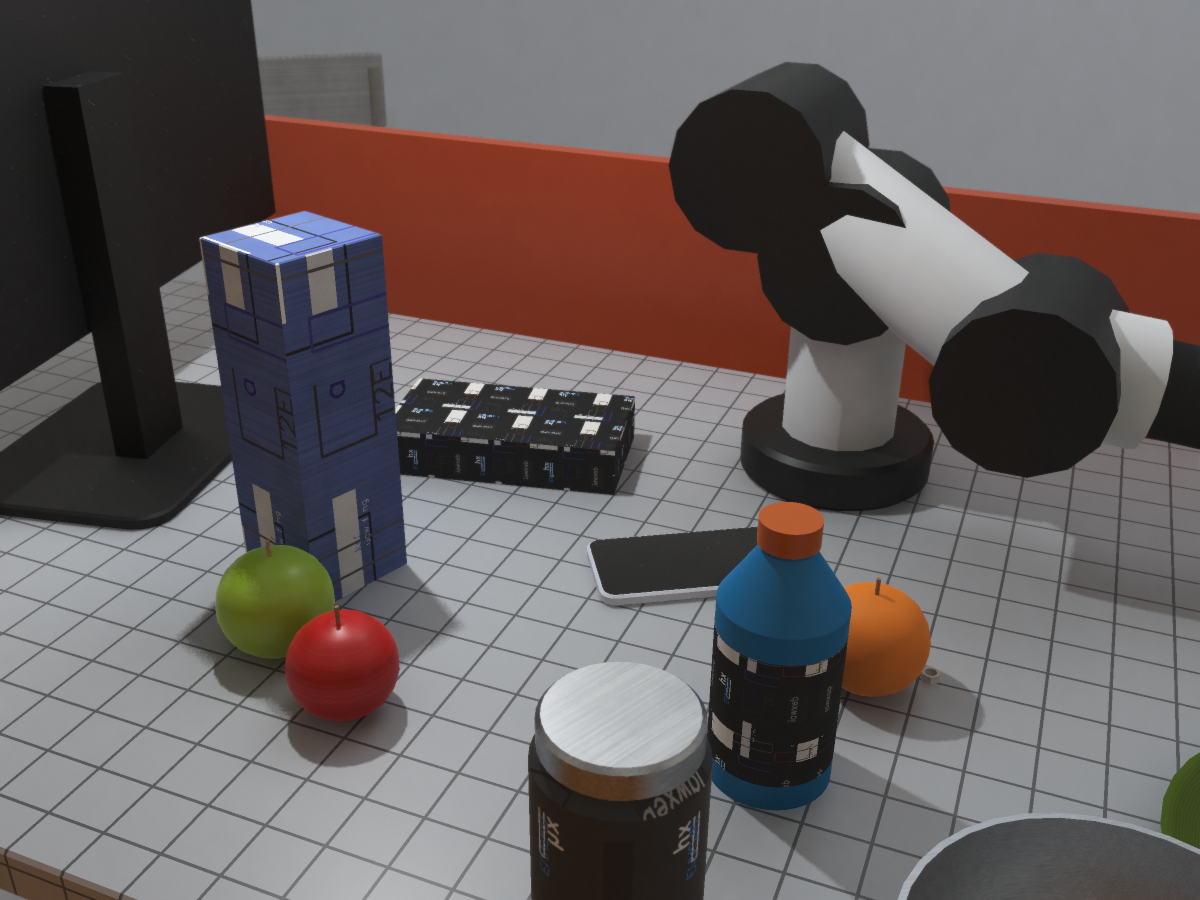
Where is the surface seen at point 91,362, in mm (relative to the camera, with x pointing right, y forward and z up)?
(-459, 1080, 79)

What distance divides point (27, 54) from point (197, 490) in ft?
1.01

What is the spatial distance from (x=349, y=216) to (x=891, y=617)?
82.9cm

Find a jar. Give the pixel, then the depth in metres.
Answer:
[619,787], 0.407 metres

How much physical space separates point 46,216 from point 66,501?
0.642 feet

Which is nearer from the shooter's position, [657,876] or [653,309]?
[657,876]

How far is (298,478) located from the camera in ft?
2.28

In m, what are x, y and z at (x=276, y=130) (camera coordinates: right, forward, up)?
(-0.340, 1.260, 0.336)

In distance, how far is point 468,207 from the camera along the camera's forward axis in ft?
3.97

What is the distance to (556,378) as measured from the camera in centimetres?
105.8

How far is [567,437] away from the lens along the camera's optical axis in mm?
871

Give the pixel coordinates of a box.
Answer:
(515, 435)

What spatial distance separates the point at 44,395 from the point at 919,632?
0.76 m

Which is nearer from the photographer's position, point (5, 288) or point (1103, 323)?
point (1103, 323)

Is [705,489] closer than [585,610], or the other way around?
[585,610]

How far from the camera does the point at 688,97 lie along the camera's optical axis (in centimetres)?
356.2

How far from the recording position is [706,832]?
0.44 meters

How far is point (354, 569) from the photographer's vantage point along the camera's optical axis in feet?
2.46

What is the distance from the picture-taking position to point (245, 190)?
3.487 ft
